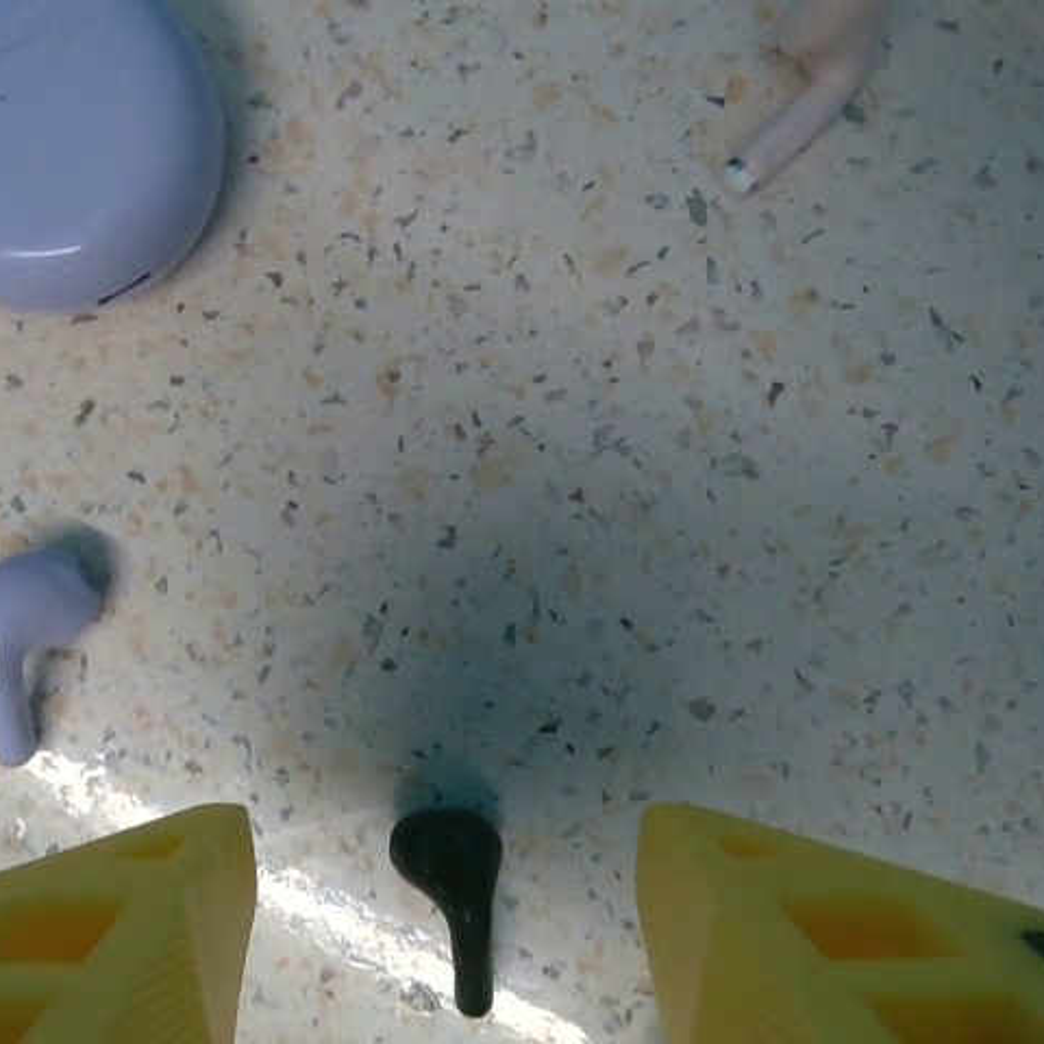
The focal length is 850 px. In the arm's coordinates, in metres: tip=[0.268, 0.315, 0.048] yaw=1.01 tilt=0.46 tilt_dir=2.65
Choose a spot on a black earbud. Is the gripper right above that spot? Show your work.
Black earbud: at (457, 881)
Spot straight below the gripper: (451, 758)
Gap right in the picture: about 0.001 m
Gap up in the picture: about -0.016 m
Picture right, in the arm's axes = (cos(yaw), sin(yaw)) = (cos(1.01), sin(1.01)) = (0.532, 0.847)
Picture up, in the arm's axes = (-sin(yaw), cos(yaw)) = (-0.847, 0.532)
Move = gap right * picture right + gap up * picture up = 0.001 * (0.532, 0.847) + (-0.016) * (-0.847, 0.532) = (0.014, -0.008) m
New position = tip + move = (0.268, 0.315) + (0.014, -0.008) = (0.282, 0.307) m
Distance to move = sqrt(0.014^2 + (-0.008)^2) = 0.016 m
Lined up (within 0.02 m)? 0.016 < 0.02, so yes
